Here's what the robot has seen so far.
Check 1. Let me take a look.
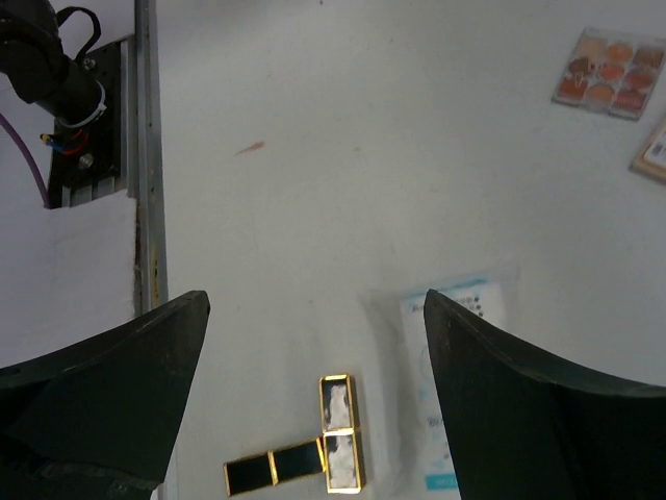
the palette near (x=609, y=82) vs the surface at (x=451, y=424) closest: the surface at (x=451, y=424)
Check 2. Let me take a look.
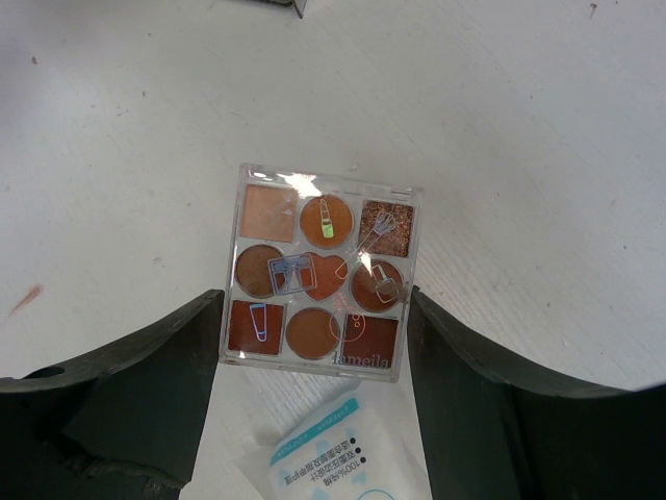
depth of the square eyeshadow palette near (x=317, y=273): 6 inches
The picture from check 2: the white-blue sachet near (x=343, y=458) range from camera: 8 inches
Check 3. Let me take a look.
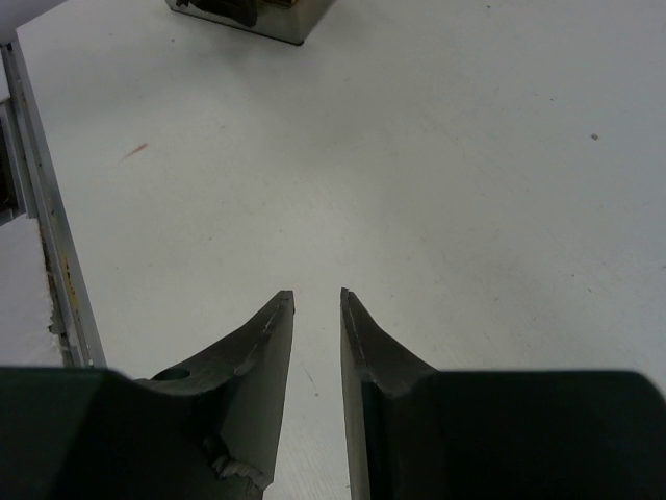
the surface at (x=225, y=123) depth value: 18 inches
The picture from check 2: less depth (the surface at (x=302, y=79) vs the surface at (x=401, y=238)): the surface at (x=401, y=238)
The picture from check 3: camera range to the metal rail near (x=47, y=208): 19 inches
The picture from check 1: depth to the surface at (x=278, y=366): 13 inches
